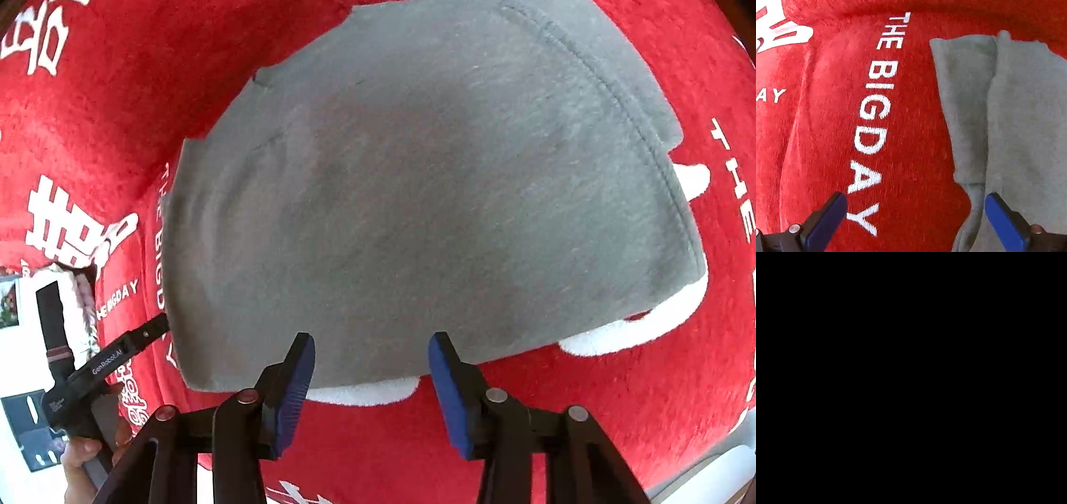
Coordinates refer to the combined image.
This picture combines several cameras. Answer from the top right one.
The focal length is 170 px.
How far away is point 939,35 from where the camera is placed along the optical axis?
20.8 centimetres

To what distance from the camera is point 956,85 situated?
15.9 centimetres

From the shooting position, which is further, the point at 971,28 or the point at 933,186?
the point at 971,28

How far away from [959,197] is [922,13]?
262 millimetres

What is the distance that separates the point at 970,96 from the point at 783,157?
26.4cm

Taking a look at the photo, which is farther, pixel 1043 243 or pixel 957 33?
pixel 957 33

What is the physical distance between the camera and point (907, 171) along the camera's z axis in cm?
15.2

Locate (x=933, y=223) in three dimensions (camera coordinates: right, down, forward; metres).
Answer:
(0.020, 0.090, 0.136)

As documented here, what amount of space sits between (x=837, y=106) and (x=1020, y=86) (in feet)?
0.712

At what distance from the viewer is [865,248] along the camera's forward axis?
132 millimetres

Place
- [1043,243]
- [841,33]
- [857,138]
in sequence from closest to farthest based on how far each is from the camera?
[1043,243]
[857,138]
[841,33]

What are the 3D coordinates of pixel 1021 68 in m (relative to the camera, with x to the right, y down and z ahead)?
(0.138, -0.078, 0.171)

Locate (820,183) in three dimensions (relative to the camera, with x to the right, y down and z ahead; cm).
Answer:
(-10.2, 6.1, 15.7)

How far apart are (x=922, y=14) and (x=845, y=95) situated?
175mm

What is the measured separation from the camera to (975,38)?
189 mm

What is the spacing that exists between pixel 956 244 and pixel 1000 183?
0.070m

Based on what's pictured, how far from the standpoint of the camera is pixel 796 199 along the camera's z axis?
0.524 ft

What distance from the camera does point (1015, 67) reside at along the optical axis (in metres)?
0.171

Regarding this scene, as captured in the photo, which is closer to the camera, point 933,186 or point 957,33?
point 933,186

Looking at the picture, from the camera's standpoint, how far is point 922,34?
8.28 inches

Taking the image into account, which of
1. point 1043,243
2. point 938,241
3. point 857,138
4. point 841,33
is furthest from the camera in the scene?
point 841,33

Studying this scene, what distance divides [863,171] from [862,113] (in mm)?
62

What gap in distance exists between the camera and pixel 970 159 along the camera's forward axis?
0.441 ft
